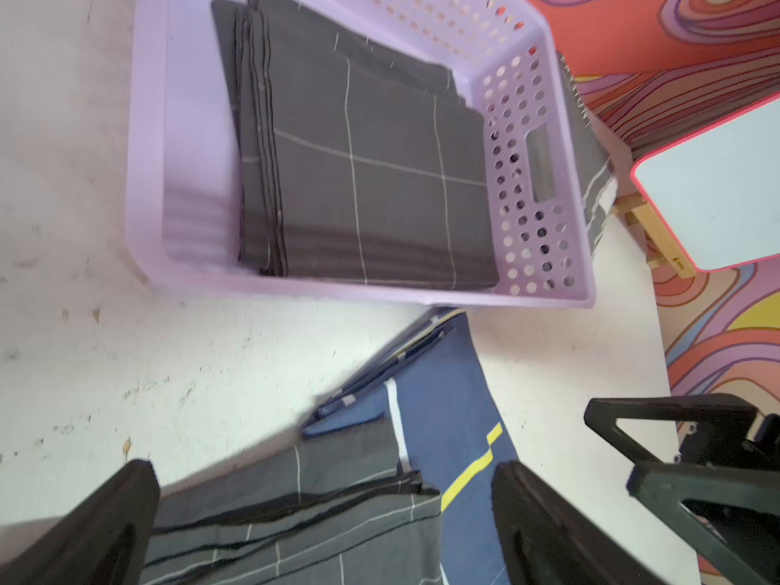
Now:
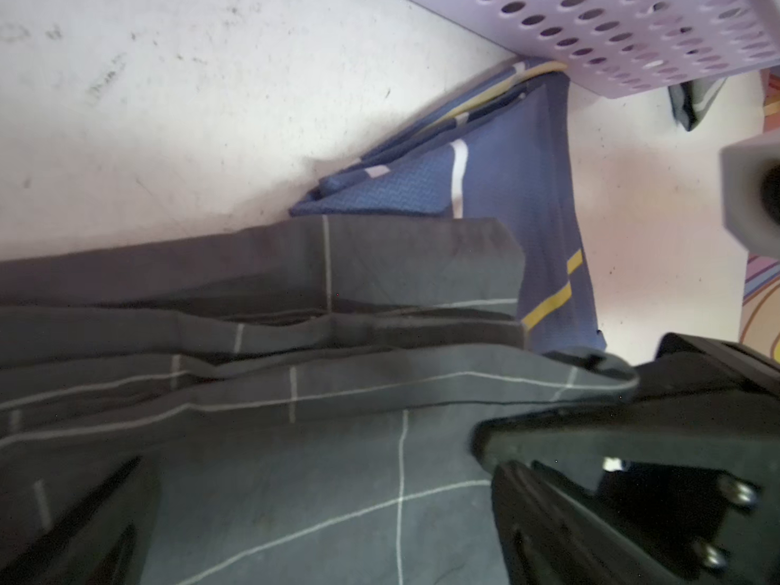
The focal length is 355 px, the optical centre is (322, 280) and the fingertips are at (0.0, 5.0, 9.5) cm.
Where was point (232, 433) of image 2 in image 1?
out of view
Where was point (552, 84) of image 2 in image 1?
[460, 321]
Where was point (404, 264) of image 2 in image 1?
[338, 465]
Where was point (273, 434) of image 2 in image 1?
out of view
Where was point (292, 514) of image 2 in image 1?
out of view
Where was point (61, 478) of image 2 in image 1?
out of view
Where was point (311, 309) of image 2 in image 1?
[290, 505]
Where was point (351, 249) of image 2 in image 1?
[310, 463]
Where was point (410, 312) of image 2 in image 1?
[341, 491]
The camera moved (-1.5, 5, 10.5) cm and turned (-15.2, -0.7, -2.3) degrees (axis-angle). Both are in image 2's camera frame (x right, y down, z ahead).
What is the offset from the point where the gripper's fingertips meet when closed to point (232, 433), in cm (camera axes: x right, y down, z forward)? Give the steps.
Same point in image 1: out of view, so can't triangulate
Depth ≈ 10.5 cm
Right of the camera ≈ -2.7 cm
Down from the camera ≈ 4.2 cm
Offset = (right, down, depth) - fingertips = (-2.7, 4.2, 10.5) - (0.0, 5.0, 9.5) = (-2.7, -0.8, 1.0) cm
Is that point where the fingertips would close? maybe
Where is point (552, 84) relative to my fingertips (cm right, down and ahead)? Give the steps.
Same point in image 1: (460, 321)
Lens distortion: small, but non-square pixels can throw off triangulation
Depth ≈ 18.4 cm
Right of the camera ≈ 11.9 cm
Down from the camera ≈ -9.5 cm
Offset = (right, down, depth) - fingertips = (11.9, -9.5, 18.4) - (0.0, 5.0, 9.5) = (11.9, -14.5, 8.9) cm
Is that point where the fingertips would close? no
